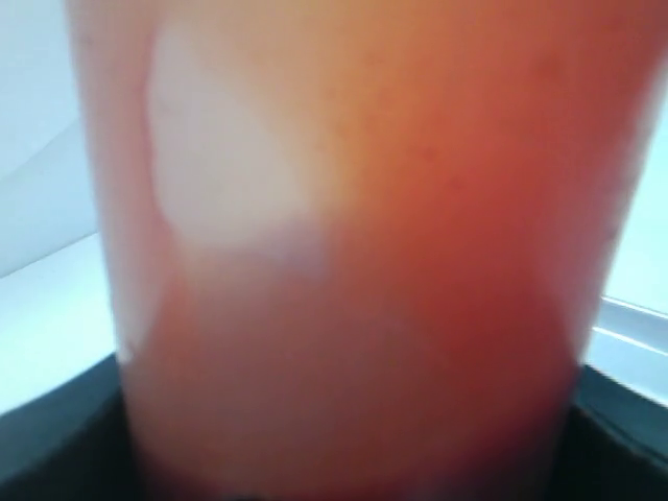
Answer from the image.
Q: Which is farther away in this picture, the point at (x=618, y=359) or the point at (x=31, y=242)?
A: the point at (x=31, y=242)
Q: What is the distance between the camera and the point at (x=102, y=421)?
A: 73 millimeters
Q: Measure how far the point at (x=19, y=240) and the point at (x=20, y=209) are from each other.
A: 26 millimeters
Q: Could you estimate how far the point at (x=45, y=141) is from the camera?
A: 406 millimeters
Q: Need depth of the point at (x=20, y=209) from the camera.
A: 407 millimeters
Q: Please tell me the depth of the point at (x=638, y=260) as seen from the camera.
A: 326 millimeters
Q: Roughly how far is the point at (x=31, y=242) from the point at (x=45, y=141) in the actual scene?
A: 83 millimeters
